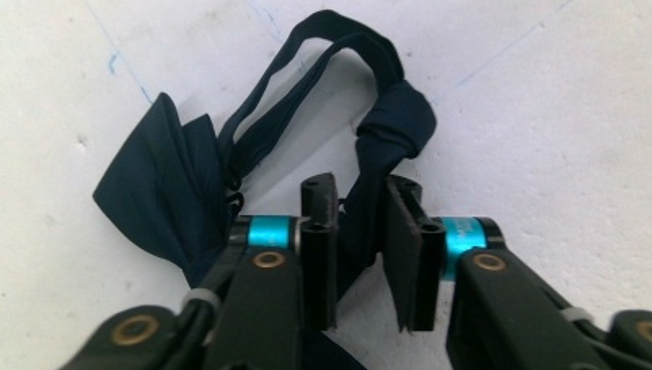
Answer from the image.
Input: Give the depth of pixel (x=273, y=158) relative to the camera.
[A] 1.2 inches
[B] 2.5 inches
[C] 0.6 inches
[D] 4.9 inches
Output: [D] 4.9 inches
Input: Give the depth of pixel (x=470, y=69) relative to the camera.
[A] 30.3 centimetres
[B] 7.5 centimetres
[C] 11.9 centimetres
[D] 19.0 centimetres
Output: [C] 11.9 centimetres
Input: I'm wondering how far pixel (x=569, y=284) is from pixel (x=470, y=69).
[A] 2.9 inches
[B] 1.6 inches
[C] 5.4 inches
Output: [A] 2.9 inches
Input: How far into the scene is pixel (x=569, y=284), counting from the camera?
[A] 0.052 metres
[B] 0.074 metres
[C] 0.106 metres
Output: [C] 0.106 metres
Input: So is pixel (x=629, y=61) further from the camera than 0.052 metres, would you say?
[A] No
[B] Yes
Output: [B] Yes
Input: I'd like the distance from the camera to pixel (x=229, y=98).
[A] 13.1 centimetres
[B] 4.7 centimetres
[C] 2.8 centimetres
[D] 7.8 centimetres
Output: [A] 13.1 centimetres
